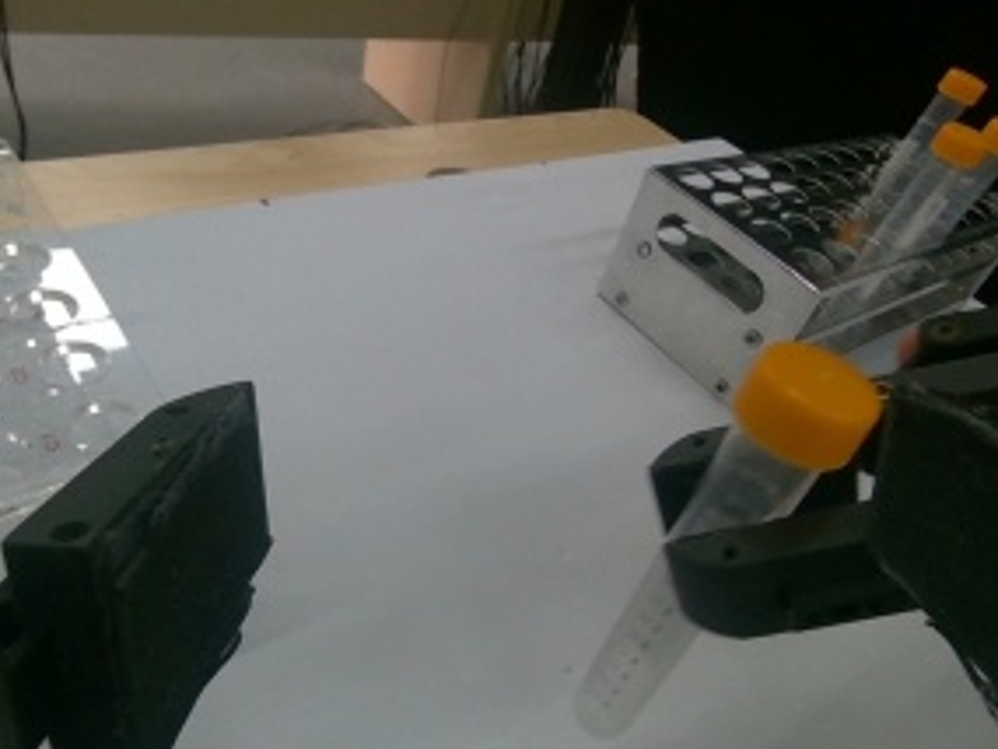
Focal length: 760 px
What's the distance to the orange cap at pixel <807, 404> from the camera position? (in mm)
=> The orange cap at pixel <807, 404> sits 115 mm from the camera.
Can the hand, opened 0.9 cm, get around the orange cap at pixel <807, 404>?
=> No.
